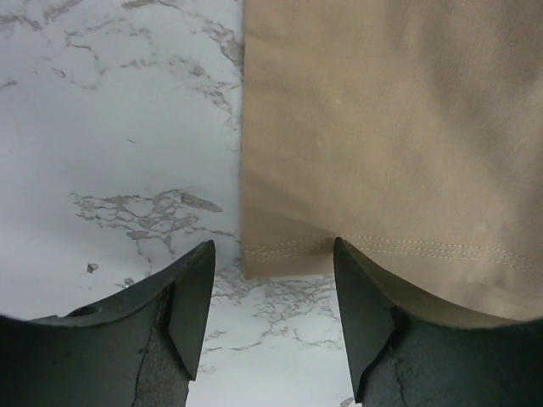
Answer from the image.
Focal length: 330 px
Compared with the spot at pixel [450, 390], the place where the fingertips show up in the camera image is higher.
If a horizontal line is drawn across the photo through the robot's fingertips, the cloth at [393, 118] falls above it.
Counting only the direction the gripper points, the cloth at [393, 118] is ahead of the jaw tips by 29 millimeters.
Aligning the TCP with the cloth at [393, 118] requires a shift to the right.
